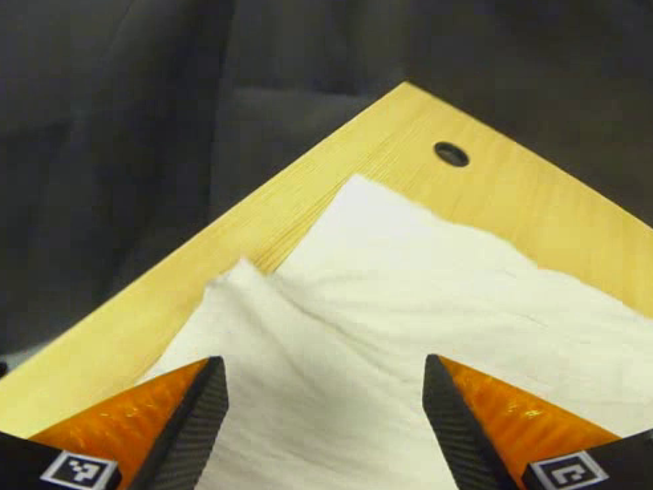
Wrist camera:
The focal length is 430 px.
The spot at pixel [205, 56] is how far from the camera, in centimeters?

Around 54.6 centimeters

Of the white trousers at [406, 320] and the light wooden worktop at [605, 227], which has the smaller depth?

The white trousers

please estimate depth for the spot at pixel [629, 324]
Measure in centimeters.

Around 43.2 centimeters

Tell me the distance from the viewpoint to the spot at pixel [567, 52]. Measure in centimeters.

Around 47.6 centimeters

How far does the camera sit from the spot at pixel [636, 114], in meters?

Around 0.482 meters

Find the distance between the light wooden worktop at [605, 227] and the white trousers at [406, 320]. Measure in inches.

Around 16.6 inches

